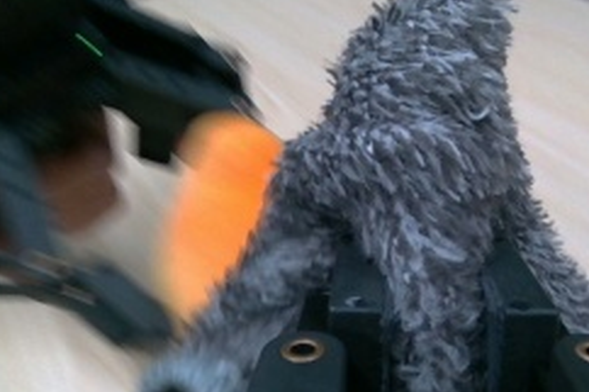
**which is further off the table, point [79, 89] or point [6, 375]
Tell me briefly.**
Of point [79, 89] and point [6, 375], point [79, 89] is higher.

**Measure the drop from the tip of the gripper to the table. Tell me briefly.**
The fingertips are 13.0 centimetres off the table.

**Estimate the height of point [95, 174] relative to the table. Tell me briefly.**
Point [95, 174] is 8.7 centimetres above the table.

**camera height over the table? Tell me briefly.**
The camera is 21.4 centimetres above the table.

